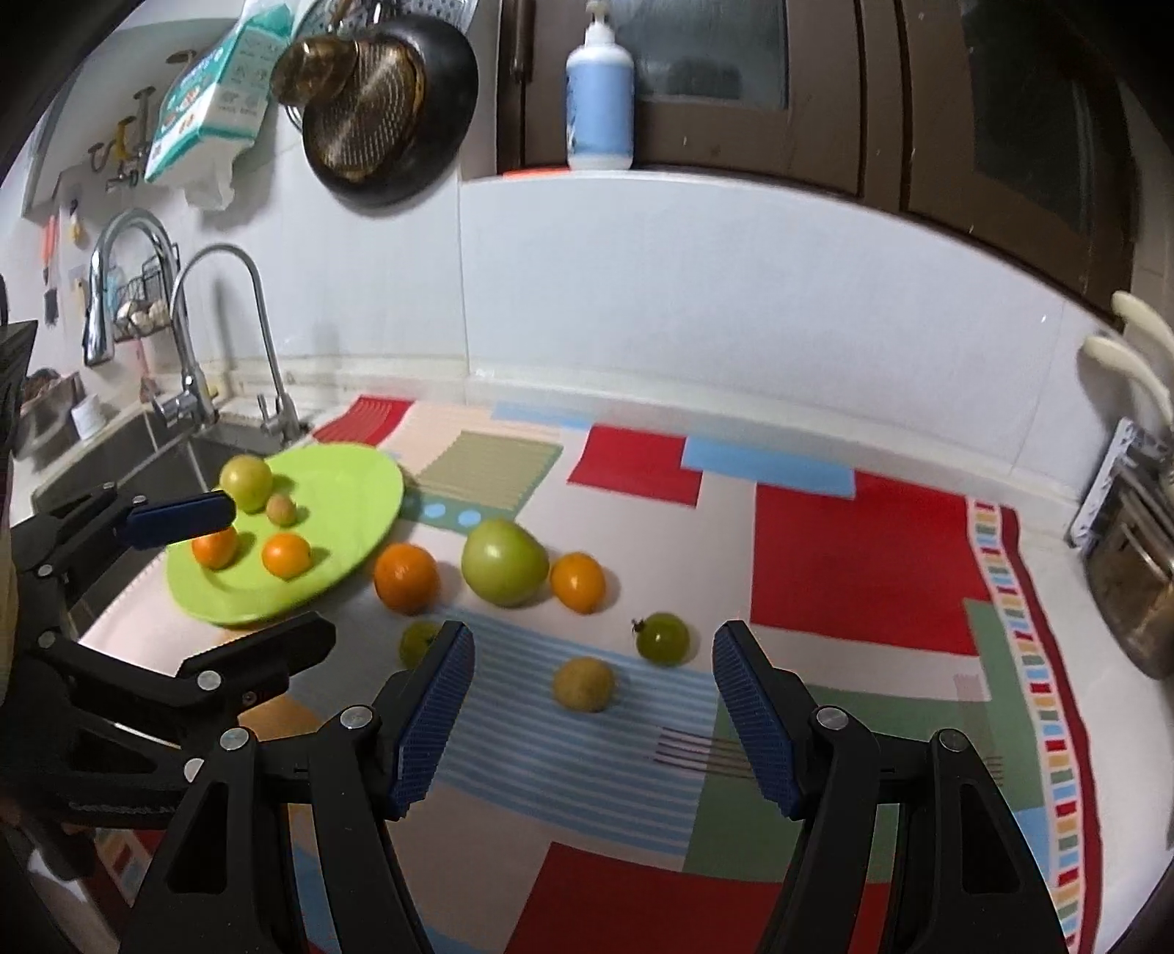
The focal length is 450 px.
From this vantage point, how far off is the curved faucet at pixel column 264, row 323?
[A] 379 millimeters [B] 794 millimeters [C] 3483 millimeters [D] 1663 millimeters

A

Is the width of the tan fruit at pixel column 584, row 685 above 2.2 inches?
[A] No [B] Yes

A

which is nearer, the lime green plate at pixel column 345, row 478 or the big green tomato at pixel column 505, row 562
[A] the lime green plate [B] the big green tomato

B

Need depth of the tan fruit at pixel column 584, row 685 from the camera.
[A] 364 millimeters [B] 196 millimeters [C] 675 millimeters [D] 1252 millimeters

B

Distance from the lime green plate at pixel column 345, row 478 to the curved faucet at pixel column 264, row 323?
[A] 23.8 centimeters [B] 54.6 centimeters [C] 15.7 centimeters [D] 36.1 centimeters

A

